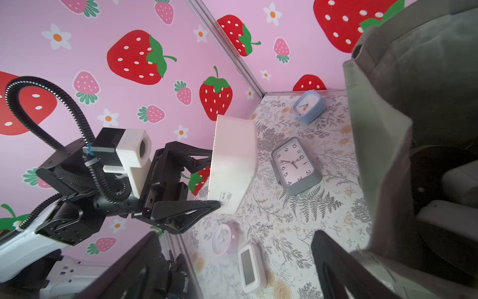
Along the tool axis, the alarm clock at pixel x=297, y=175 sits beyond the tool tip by 31 cm.
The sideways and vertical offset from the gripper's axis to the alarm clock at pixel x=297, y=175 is 16 cm to the right and 18 cm down.
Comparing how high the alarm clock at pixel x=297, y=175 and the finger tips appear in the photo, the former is higher.
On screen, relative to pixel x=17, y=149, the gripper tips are lower.
